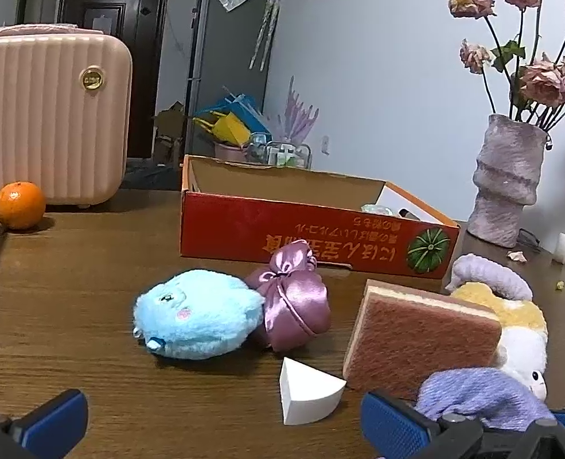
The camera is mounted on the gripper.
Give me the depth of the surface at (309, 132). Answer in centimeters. Its depth is about 226 centimeters.
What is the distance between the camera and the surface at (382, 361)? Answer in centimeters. 26 centimeters from the camera.
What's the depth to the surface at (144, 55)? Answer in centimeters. About 421 centimeters from the camera.
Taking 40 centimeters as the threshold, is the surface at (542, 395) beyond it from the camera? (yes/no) no
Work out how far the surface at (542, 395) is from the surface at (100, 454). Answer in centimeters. ~29 centimeters
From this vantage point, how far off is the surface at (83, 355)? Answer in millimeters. 251 millimeters, roughly.
